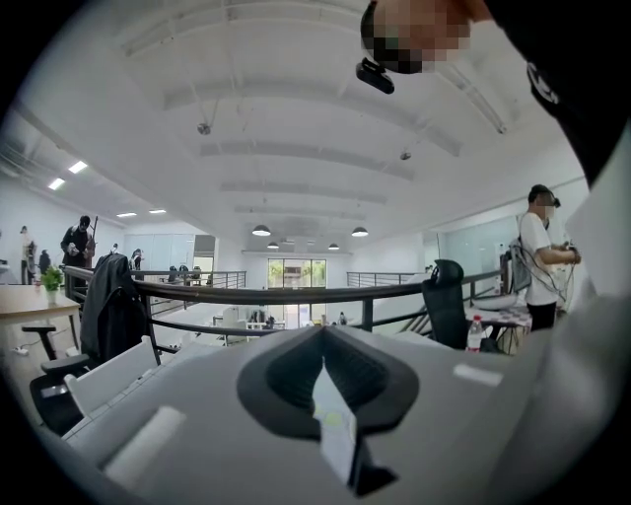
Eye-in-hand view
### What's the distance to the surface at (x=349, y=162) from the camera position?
About 118.1 in

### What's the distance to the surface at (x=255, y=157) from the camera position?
About 109.2 in

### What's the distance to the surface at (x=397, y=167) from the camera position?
About 120.0 in

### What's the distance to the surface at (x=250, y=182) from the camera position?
About 143.2 in

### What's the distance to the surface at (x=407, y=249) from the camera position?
About 168.9 in

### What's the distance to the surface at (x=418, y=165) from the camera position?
About 111.2 in

